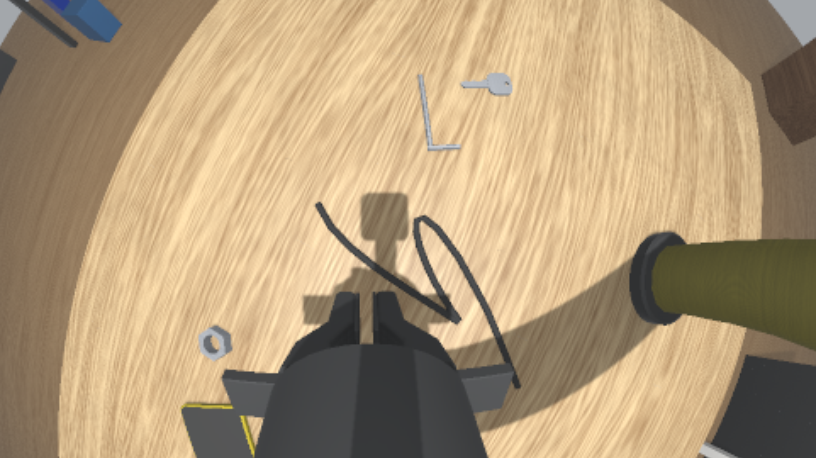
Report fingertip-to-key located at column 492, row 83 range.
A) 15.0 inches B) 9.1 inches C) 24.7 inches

B)

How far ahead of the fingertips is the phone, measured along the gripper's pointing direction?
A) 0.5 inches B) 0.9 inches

A)

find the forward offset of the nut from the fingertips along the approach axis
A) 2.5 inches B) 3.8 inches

A)

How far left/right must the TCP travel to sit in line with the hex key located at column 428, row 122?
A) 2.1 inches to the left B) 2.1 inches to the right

B)

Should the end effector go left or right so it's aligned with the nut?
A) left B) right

A)

